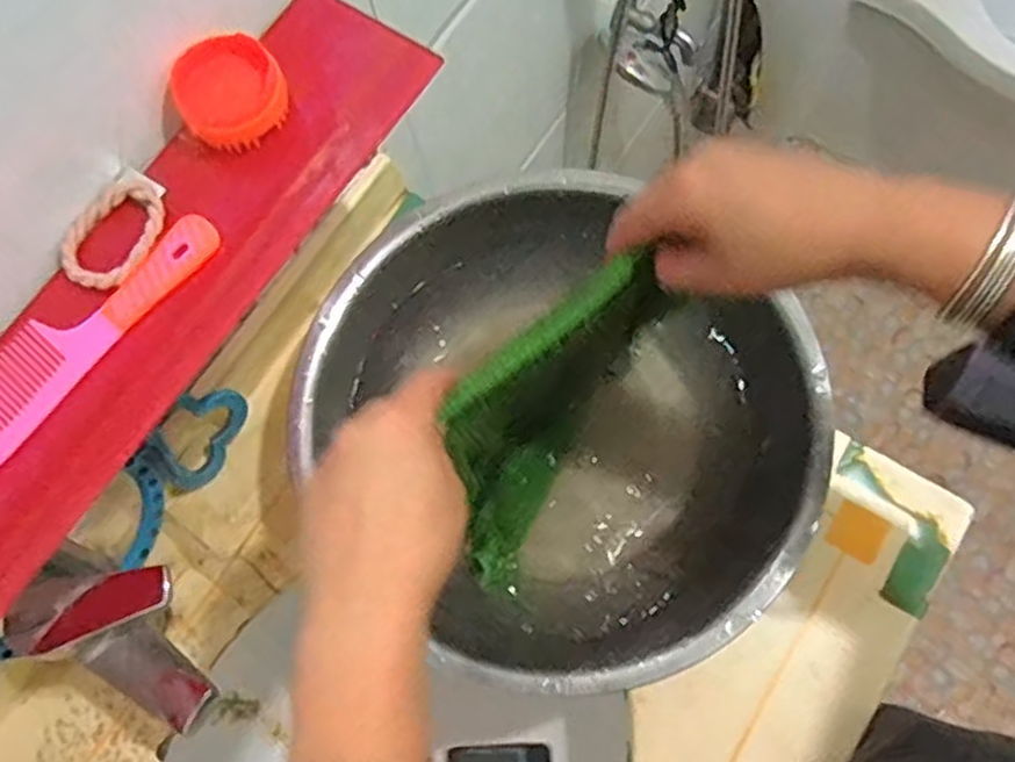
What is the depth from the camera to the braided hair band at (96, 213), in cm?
43.9
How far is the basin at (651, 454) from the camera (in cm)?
58.1
